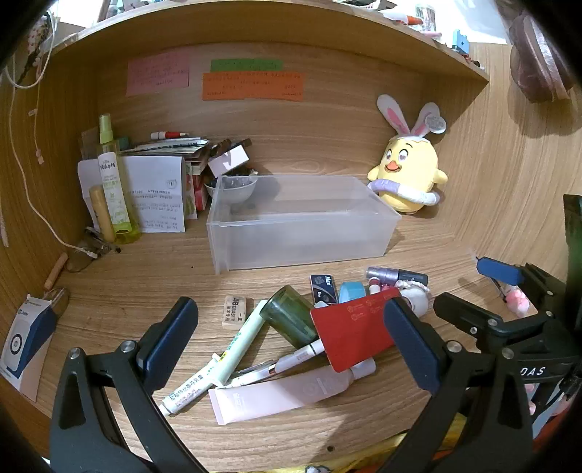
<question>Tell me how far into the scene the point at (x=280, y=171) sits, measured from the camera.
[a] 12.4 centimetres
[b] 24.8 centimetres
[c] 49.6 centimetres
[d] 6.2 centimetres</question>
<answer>c</answer>
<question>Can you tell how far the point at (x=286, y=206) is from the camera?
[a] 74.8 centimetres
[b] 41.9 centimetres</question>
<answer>b</answer>
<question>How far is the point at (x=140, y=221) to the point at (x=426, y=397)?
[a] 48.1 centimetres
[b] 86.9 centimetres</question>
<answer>a</answer>
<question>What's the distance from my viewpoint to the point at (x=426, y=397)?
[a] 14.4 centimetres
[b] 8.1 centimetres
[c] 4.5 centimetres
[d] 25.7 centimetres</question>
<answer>a</answer>
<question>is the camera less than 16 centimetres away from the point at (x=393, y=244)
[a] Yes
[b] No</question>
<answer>b</answer>
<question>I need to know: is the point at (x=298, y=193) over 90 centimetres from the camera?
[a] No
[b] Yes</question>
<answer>a</answer>
